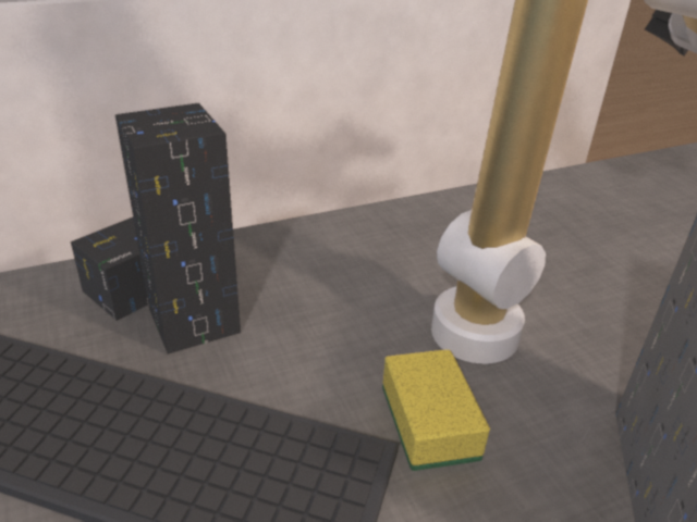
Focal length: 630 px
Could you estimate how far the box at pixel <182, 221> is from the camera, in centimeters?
About 51.2 cm.
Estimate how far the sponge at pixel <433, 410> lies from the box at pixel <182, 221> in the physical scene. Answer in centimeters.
About 25.0 cm.
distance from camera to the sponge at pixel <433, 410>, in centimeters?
About 48.6 cm.
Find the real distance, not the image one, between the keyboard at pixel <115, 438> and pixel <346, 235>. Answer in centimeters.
About 37.1 cm.
